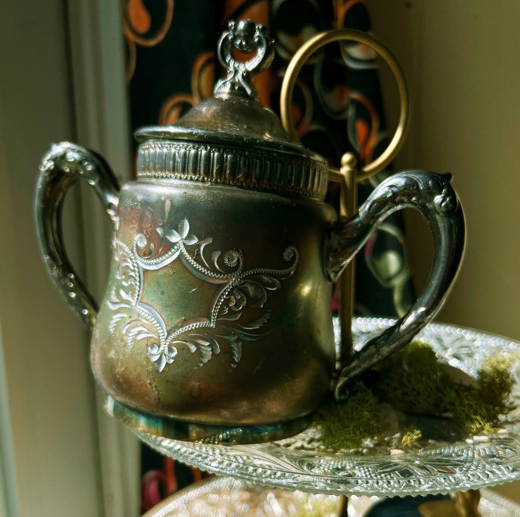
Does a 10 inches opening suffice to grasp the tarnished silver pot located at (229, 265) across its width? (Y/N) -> Y
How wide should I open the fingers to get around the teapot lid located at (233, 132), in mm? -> Around 77 millimetres
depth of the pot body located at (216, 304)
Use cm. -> Around 27.1 centimetres
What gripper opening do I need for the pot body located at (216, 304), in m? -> Around 0.096 metres
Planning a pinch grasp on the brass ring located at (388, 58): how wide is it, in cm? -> Around 6.7 centimetres
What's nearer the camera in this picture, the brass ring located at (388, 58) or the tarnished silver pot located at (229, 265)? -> The tarnished silver pot
